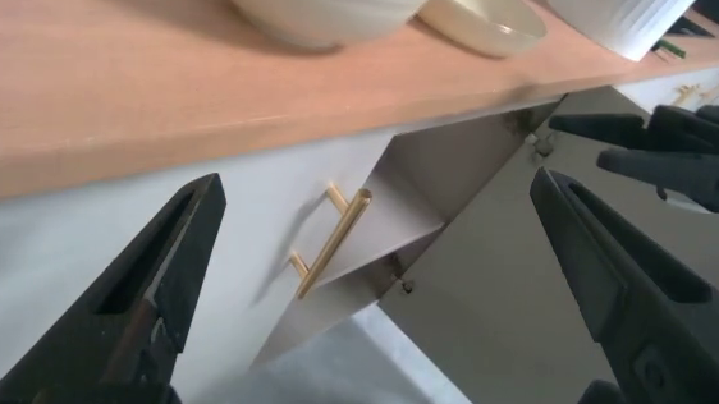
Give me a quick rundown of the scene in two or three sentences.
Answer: The camera looks down at a white cabinet under a wood-toned countertop, with dark gripper fingers at the left and right edges. One cabinet door is swung open, showing a shelf inside, and the closed door next to it has a gold bar handle. A few pale dishes and a white ribbed container sit on the counter.
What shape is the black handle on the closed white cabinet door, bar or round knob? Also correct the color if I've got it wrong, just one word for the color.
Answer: Gold
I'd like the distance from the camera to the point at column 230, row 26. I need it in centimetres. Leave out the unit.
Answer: 22.1
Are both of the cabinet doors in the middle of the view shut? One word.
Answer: No
